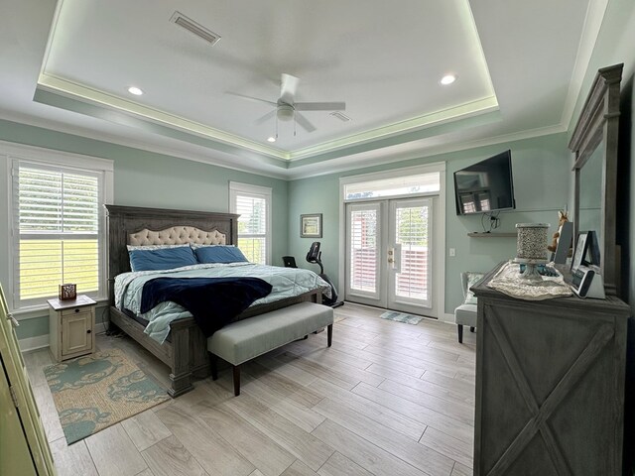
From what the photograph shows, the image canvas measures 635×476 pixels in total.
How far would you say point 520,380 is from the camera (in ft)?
4.21

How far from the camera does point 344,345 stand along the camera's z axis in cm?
344

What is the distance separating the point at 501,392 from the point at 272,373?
2059mm

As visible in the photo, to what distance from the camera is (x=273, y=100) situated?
334 cm

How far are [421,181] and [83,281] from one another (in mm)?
5188

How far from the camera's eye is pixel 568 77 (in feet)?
8.02

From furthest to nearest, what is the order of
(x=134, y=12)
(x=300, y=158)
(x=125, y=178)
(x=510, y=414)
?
(x=300, y=158)
(x=125, y=178)
(x=134, y=12)
(x=510, y=414)

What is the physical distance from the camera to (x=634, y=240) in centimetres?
118

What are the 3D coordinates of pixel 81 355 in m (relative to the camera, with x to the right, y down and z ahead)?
(-2.64, 1.32, 3.07)

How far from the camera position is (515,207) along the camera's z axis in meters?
3.67

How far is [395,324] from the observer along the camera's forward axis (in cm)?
422

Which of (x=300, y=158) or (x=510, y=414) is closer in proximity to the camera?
(x=510, y=414)

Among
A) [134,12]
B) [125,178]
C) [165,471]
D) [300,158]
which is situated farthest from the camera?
[300,158]

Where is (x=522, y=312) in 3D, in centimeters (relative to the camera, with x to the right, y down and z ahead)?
(97, 35, 129)

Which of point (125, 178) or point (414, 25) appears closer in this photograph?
point (414, 25)

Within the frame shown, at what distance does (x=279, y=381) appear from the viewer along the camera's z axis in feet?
8.59

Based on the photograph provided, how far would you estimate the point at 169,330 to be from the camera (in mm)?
2395

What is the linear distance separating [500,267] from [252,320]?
2339 mm

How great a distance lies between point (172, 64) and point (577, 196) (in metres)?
3.75

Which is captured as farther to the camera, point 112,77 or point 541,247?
point 112,77

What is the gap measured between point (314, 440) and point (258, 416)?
501 millimetres

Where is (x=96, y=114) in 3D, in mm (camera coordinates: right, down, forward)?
(-2588, -1448, 3215)

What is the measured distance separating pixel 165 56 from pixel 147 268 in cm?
254
